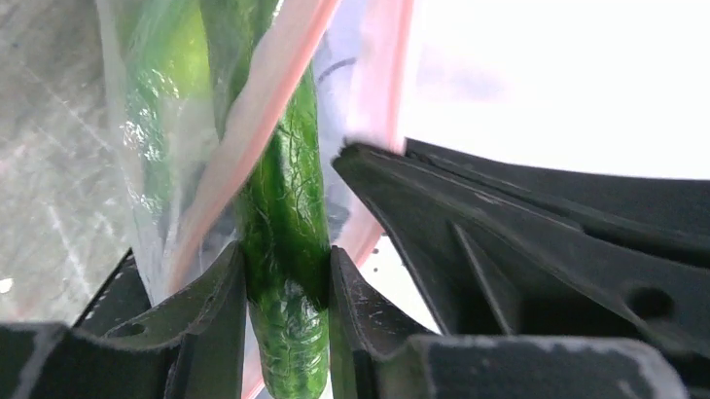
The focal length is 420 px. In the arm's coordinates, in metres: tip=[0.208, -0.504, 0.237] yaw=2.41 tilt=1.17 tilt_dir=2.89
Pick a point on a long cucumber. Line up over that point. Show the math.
Long cucumber: at (288, 221)
Going straight down, the gripper lands at: (293, 253)
Error right in the picture ≈ -0.018 m
Error up in the picture ≈ 0.023 m
Picture right, in the arm's axes = (cos(yaw), sin(yaw)) = (cos(2.41), sin(2.41)) = (-0.744, 0.668)
Picture up, in the arm's axes = (-sin(yaw), cos(yaw)) = (-0.668, -0.744)
Move = error right × picture right + error up × picture up = -0.018 × (-0.744, 0.668) + 0.023 × (-0.668, -0.744) = (-0.002, -0.029) m
Target = tip + move = (0.208, -0.504) + (-0.002, -0.029) = (0.206, -0.533) m
Distance to move = √((-0.002)² + (-0.029)²) = 0.029 m
Lined up to begin with (within 0.02 m)? 0.029 ≥ 0.02, so no
